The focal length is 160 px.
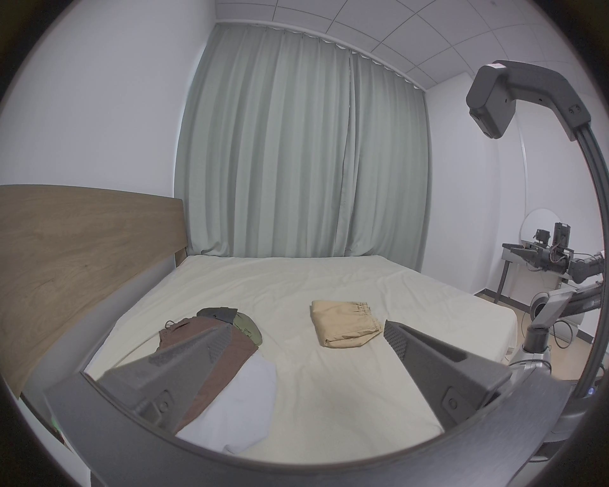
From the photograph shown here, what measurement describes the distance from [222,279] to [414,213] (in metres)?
2.19

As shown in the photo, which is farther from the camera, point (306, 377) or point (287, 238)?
point (287, 238)

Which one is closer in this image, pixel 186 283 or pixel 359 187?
pixel 186 283

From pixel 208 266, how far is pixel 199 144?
96.5 cm

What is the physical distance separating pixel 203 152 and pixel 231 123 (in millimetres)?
337

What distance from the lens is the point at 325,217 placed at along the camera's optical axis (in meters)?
1.58

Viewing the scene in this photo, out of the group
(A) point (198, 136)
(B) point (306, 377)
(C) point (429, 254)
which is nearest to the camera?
(B) point (306, 377)

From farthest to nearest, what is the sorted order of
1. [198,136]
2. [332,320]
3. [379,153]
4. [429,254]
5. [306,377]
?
[429,254] → [379,153] → [198,136] → [332,320] → [306,377]

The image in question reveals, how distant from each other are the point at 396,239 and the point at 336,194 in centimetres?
98.5

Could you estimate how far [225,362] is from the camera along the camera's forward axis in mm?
328

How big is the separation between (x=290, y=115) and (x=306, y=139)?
264 millimetres

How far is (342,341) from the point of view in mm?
475

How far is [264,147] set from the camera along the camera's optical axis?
4.047 feet

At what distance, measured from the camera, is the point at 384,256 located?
1.91 meters

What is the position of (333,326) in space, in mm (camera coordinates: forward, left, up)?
(520, -98, -281)

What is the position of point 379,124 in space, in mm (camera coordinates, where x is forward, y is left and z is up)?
(1495, -846, 1345)

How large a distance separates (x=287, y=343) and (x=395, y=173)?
1.98 m

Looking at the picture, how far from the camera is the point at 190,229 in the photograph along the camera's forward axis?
1152 mm

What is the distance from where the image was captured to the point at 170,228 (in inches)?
36.72

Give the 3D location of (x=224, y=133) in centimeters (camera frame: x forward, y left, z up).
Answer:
(111.3, 66.0, 90.9)

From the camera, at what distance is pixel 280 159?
52.58 inches

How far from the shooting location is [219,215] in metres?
1.25
